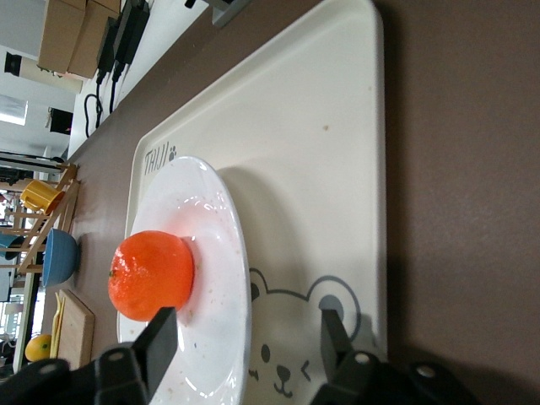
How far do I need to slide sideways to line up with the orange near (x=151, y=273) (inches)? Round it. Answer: 3 in left.
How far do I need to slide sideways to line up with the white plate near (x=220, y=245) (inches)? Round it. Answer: 1 in left.
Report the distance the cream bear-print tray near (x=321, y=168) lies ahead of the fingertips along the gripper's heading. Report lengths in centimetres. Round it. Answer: Around 2 cm.
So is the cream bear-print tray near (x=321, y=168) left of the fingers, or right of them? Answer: Right.
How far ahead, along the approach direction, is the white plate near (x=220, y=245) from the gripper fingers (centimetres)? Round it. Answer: Around 7 cm.
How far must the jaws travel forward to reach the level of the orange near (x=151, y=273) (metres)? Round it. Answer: Around 0.08 m.
